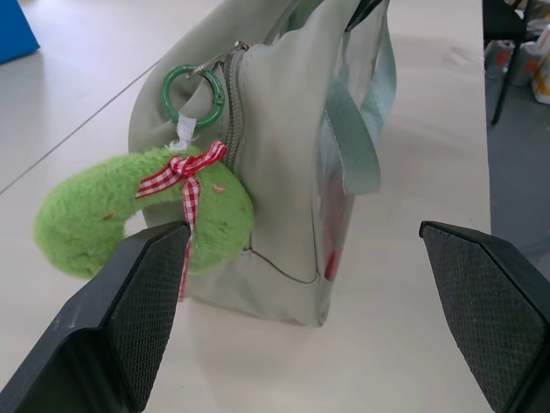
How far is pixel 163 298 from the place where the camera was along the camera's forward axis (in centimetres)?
8.2

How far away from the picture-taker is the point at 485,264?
0.073 metres

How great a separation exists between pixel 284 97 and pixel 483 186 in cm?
24.6

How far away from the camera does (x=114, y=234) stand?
116 mm

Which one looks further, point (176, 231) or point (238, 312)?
point (238, 312)

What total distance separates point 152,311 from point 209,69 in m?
0.088

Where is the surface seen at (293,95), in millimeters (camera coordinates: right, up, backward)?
(6, 38, -119)

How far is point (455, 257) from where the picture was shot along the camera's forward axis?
8.5 centimetres

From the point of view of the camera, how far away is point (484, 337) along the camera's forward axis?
7.2 centimetres

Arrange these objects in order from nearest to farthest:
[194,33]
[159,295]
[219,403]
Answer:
[159,295] → [194,33] → [219,403]

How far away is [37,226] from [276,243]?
86mm

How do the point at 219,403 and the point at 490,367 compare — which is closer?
the point at 490,367

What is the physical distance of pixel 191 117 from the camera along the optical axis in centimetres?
11.9

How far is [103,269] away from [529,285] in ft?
0.272

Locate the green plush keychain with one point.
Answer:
[139,212]

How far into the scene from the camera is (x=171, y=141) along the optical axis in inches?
4.64

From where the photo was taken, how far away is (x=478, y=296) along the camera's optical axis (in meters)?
0.075

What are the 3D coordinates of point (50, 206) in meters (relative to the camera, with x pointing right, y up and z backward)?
(-0.070, 0.000, -0.106)
